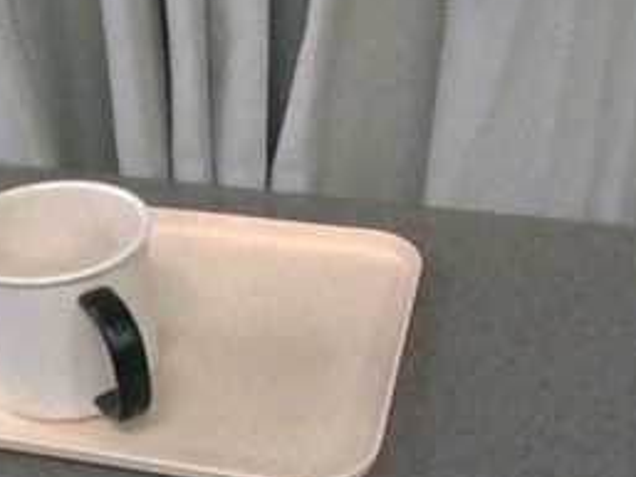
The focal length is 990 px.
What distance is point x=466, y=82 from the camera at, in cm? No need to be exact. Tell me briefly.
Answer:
From the lens, point x=466, y=82 is about 62 centimeters away.
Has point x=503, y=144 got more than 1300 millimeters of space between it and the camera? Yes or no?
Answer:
No
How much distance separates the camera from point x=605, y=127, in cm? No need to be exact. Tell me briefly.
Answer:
The range from the camera to point x=605, y=127 is 63 centimeters.
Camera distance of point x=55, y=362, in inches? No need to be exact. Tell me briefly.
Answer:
From the viewpoint of this photo, point x=55, y=362 is 18 inches away.
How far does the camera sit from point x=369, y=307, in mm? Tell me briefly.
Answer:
The depth of point x=369, y=307 is 566 millimeters.
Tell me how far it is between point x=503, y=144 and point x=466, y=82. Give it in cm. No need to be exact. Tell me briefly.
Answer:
Between point x=503, y=144 and point x=466, y=82, the distance is 5 centimeters.
